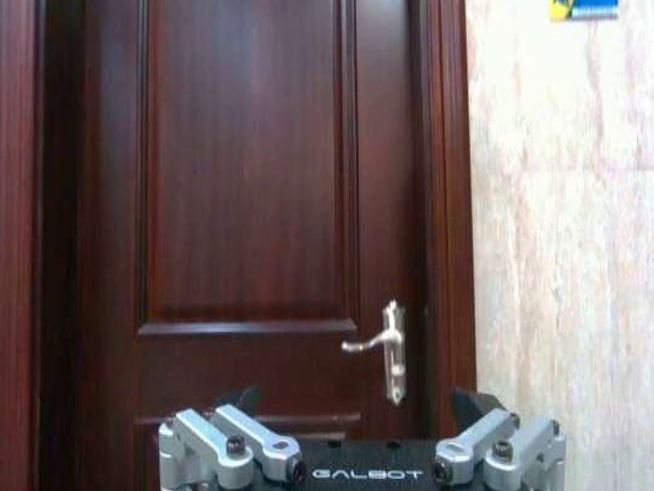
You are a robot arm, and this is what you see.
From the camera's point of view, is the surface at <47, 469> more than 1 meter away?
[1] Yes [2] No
2
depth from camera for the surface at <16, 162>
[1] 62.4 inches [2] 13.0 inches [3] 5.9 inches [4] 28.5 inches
4
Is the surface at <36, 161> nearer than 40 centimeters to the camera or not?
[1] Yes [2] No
2
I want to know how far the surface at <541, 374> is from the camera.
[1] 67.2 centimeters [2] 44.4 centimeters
1
